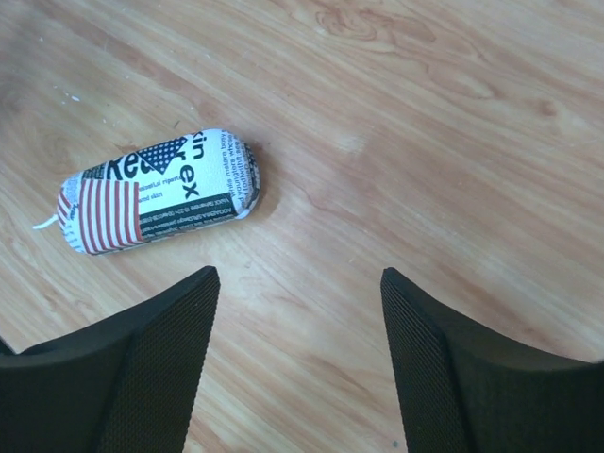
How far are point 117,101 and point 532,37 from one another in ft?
0.990

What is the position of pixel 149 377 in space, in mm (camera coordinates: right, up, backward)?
(-34, -34, -91)

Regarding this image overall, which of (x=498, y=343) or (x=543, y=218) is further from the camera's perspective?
(x=543, y=218)

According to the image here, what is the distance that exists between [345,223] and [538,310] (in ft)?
0.405

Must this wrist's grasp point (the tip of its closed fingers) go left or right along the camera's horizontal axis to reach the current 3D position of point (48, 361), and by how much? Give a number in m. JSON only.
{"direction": "left", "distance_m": 0.038}

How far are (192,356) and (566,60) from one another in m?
0.251

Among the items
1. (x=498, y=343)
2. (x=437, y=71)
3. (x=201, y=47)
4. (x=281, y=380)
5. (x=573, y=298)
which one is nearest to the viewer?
(x=498, y=343)

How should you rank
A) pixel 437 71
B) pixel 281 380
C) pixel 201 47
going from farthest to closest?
pixel 201 47 → pixel 281 380 → pixel 437 71

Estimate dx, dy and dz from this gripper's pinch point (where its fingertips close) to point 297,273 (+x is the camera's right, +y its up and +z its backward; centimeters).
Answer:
(-0.1, -1.3, -12.5)

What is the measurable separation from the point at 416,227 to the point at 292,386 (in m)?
0.133

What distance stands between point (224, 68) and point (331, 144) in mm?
103

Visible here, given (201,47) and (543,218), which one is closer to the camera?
(543,218)

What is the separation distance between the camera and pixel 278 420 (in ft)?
0.898

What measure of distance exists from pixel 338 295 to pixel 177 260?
0.125 m

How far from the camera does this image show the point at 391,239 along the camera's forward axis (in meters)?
0.255

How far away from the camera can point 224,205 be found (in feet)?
0.845

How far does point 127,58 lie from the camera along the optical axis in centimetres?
32.9

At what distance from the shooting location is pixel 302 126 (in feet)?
0.911

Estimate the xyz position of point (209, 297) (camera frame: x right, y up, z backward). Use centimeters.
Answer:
(-3.2, -2.5, -14.1)

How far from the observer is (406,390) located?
0.365ft

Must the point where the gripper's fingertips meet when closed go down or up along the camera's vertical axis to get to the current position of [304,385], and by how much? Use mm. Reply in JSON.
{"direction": "down", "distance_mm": 87}

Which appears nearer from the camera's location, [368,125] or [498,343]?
[498,343]

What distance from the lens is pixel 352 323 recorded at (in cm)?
26.0

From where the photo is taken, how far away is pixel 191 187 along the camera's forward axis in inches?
10.18

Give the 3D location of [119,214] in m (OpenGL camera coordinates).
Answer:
(-0.123, 0.008, -0.277)

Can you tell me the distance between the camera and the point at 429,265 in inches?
9.71

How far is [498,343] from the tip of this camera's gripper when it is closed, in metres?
0.080
